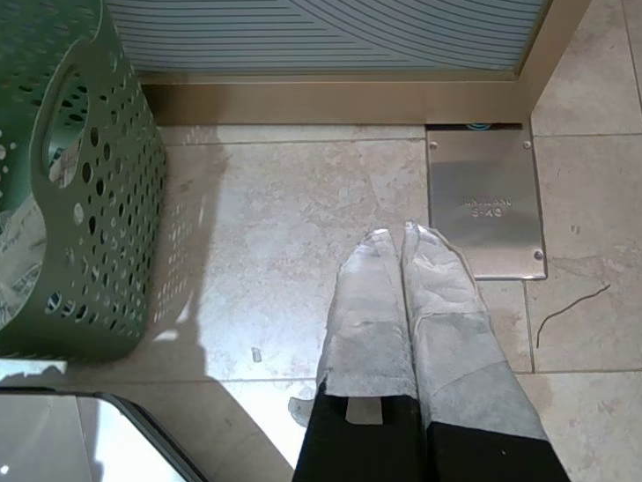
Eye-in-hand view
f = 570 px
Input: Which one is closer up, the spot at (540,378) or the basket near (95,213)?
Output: The basket near (95,213)
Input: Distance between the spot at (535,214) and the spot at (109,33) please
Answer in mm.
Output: Roughly 564mm
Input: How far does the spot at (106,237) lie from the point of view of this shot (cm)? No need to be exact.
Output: Roughly 60cm
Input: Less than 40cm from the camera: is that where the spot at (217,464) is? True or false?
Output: False
